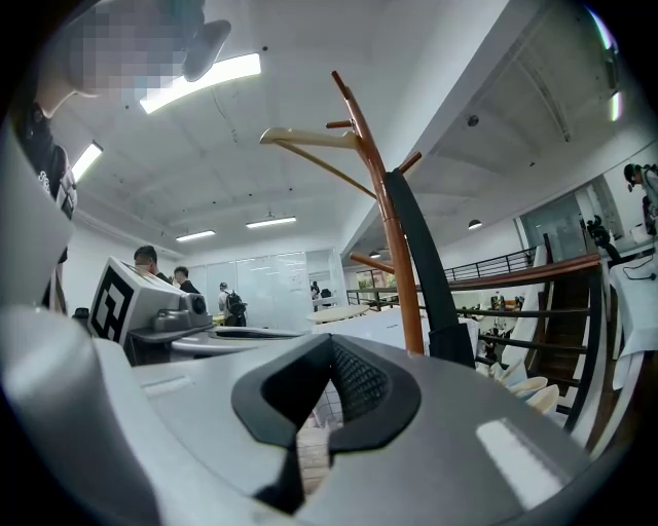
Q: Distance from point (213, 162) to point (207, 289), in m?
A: 3.48
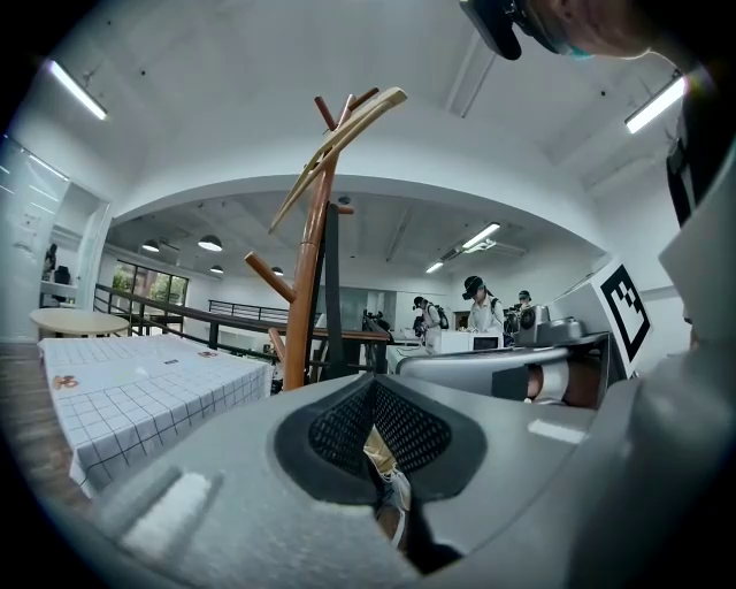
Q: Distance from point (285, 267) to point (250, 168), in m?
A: 4.68
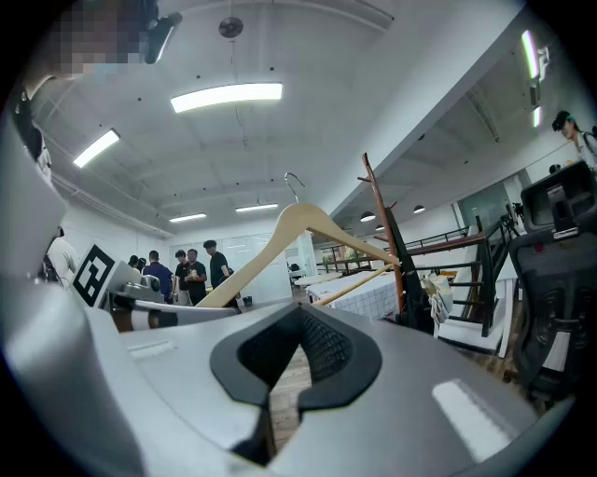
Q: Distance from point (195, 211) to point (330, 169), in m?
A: 4.76
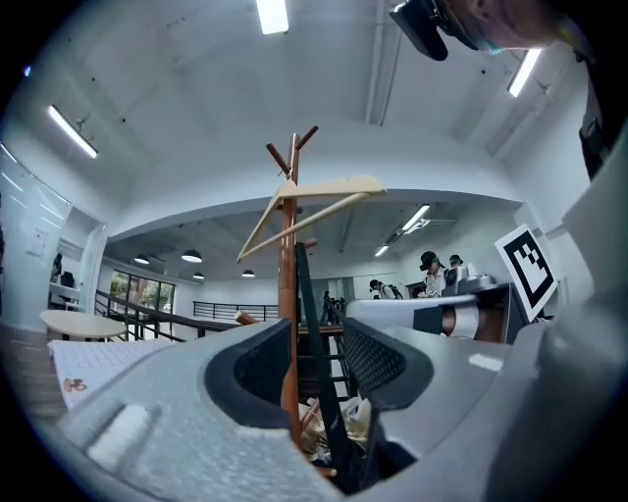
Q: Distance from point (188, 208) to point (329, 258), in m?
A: 4.84
